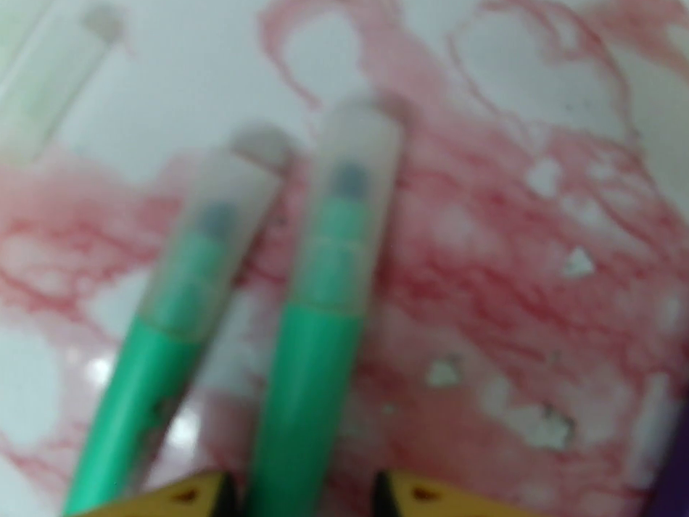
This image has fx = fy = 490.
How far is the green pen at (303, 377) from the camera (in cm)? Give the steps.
Actual span ~ 1.5 cm
Opposite edges: (270, 371), (349, 387)
Apparent span = sqrt((349 - 270)**2 + (387 - 371)**2) = 81 px
Depth = focal length * actual span / apparent span = 490 * 1.5 / 81 = 9.1 cm
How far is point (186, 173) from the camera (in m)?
0.099
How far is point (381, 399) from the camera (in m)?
0.095
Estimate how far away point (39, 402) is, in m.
0.105
